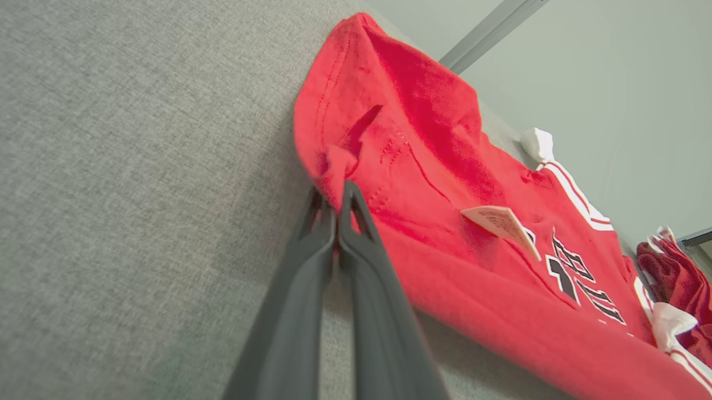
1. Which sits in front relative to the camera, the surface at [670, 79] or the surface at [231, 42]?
surface at [231, 42]
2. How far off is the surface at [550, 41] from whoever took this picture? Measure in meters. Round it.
0.64
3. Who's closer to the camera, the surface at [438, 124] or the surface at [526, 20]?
surface at [438, 124]
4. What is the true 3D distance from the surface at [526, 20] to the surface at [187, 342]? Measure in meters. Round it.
0.73
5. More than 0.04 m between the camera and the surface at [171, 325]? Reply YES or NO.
YES
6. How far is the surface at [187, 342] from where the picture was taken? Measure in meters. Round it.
0.10
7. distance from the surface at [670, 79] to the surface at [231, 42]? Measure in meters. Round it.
0.88
